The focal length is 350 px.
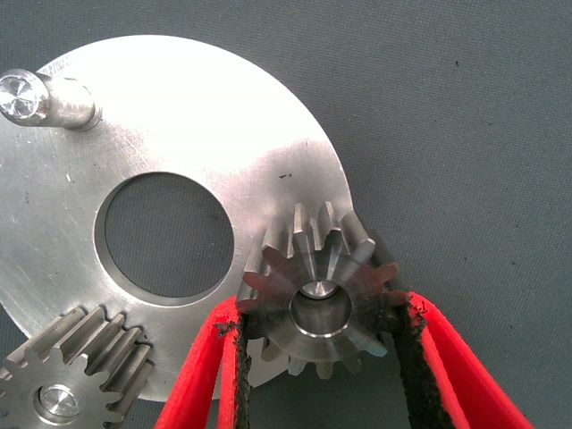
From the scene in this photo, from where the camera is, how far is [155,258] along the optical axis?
12.8 centimetres

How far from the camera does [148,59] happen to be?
0.106m

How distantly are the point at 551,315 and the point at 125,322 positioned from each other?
165 millimetres

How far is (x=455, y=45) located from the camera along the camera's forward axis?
0.111 m

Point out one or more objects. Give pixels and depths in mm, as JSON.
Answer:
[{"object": "gear", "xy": [318, 298], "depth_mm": 89}]

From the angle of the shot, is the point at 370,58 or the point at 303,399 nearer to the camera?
the point at 370,58

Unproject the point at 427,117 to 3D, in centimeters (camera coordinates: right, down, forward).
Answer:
(4.7, -3.5, 11.6)

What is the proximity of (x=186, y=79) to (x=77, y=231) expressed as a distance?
0.212 feet

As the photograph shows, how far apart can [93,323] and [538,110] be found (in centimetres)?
17.0

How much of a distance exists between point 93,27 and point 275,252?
3.83 inches

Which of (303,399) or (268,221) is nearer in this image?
(268,221)

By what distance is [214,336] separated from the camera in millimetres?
79

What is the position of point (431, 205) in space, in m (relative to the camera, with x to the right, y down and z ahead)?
(0.051, -0.006, 0.124)

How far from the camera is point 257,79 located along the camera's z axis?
107 mm

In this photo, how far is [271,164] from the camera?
0.114 m

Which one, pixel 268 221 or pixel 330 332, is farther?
pixel 268 221

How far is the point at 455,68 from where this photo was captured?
0.113m

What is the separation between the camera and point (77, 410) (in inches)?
4.17
